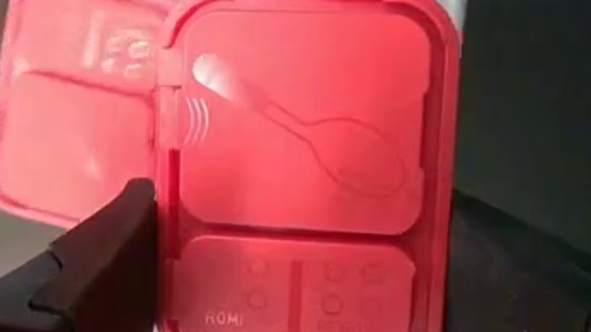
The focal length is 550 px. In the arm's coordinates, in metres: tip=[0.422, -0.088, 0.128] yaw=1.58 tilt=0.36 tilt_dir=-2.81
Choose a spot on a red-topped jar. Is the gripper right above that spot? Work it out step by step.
Red-topped jar: pixel (307, 183)
Going straight down, the gripper lands at: (286, 206)
Gap right in the picture ≈ 0.004 m
Gap up in the picture ≈ 0.008 m
Picture right, in the arm's axes = (cos(yaw), sin(yaw)) = (cos(1.58), sin(1.58)) = (-0.009, 1.000)
Picture up, in the arm's axes = (-sin(yaw), cos(yaw)) = (-1.000, -0.009)
Move = gap right · picture right + gap up · picture up = 0.004 · (-0.009, 1.000) + 0.008 · (-1.000, -0.009) = (-0.008, 0.004) m
New position = tip + move = (0.422, -0.088) + (-0.008, 0.004) = (0.414, -0.084) m
Length of the move = √((-0.008)² + 0.004²) = 0.009 m
Lined up (within 0.02 m)? 0.009 < 0.02, so yes
